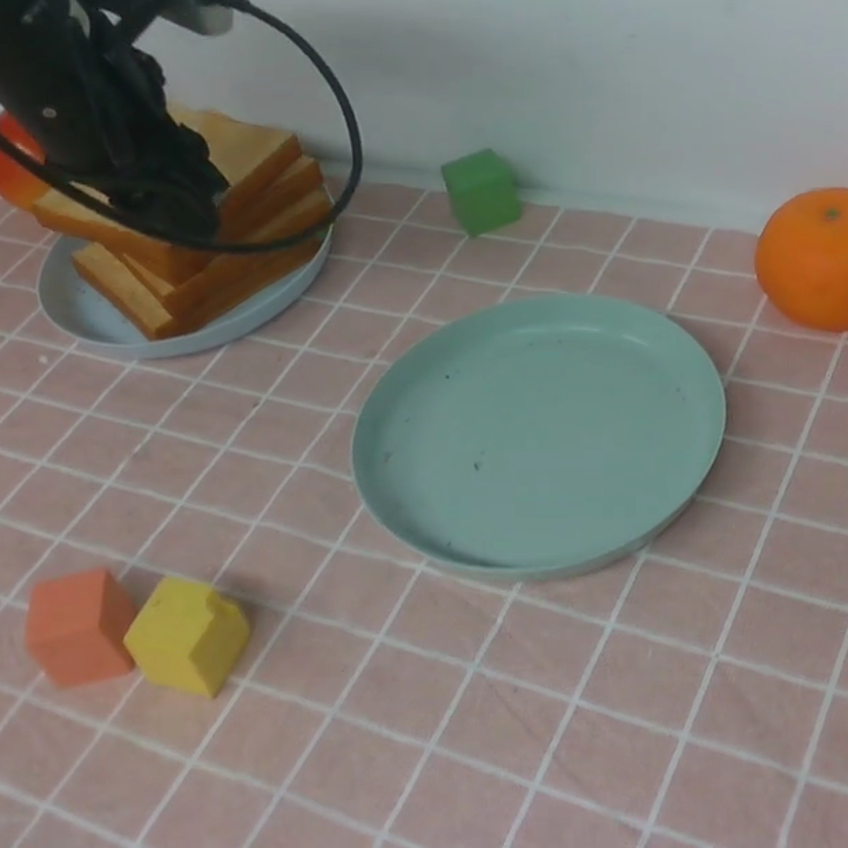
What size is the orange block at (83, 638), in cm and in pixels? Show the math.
Actual size ≈ 4.8 cm
Opposite edges: (70, 576), (93, 681)
Size in pixels = √((93 − 70)² + (681 − 576)²) = 107 px
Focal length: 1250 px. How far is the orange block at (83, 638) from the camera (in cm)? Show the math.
Depth = focal length × actual size / size in pixels = 1250 × 4.8 / 107 = 56.1 cm
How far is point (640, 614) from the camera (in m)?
0.544
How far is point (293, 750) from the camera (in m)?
0.526
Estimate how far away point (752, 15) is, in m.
0.641
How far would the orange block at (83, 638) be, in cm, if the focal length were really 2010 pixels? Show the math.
Depth = focal length × actual size / size in pixels = 2010 × 4.8 / 107 = 90.2 cm
